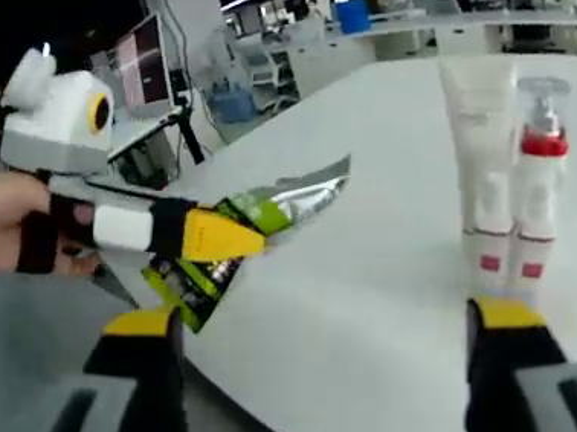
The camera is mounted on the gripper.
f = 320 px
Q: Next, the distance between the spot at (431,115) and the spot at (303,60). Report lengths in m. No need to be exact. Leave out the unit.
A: 2.70
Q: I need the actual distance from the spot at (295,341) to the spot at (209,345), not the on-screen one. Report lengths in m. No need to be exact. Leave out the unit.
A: 0.09
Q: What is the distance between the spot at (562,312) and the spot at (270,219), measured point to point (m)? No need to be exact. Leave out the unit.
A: 0.24
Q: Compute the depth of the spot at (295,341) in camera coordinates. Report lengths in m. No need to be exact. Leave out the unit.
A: 0.27
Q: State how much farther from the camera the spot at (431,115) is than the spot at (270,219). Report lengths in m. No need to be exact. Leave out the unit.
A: 0.37
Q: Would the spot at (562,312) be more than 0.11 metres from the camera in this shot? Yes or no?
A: yes
